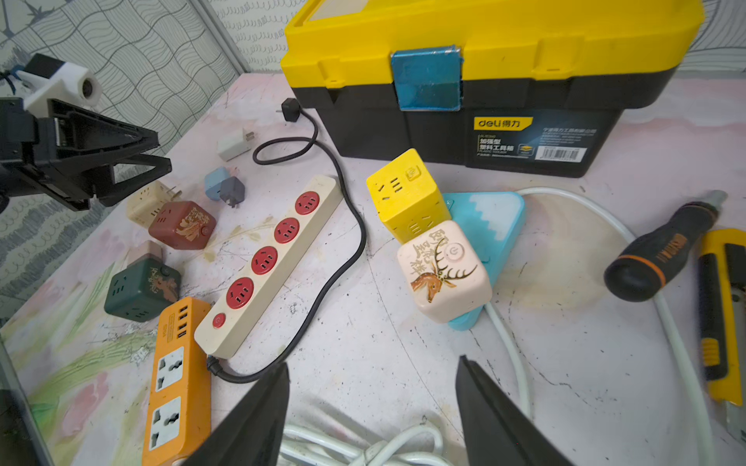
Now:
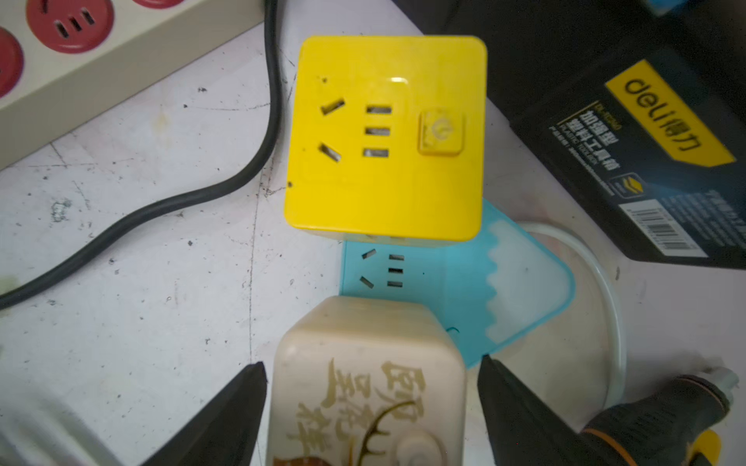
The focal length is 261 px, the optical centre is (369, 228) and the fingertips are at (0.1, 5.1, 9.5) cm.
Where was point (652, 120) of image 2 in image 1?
[498, 126]
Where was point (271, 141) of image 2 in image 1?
[364, 235]
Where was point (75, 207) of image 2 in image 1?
[298, 304]
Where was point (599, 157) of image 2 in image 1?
[504, 149]
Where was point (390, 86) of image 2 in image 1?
[394, 173]
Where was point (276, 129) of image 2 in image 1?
[364, 228]
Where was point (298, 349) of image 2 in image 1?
[402, 249]
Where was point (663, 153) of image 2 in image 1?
[516, 131]
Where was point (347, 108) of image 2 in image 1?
[385, 185]
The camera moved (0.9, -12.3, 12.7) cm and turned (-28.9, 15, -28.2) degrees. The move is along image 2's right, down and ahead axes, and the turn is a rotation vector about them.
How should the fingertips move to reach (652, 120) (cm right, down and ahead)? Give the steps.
Same point in image 1: (498, 126)
Lens distortion: small, but non-square pixels can throw off triangulation
Estimated depth: about 11.6 cm
Right of the camera: about 12.6 cm
Down from the camera: about -4.5 cm
Offset = (right, down, depth) - fingertips = (12.6, -4.5, 11.6) - (0.1, 5.1, 9.5) = (12.5, -9.6, 2.1) cm
Is that point where the fingertips would close? no
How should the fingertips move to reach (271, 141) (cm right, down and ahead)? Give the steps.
Same point in image 1: (364, 235)
Lens distortion: small, but non-square pixels can throw off triangulation
Estimated depth: about 15.5 cm
Right of the camera: about -5.8 cm
Down from the camera: about -4.8 cm
Offset = (right, down, depth) - fingertips = (-5.8, -4.8, 15.5) - (0.1, 5.1, 9.5) = (-5.9, -9.9, 6.0) cm
Is that point where the fingertips would close? no
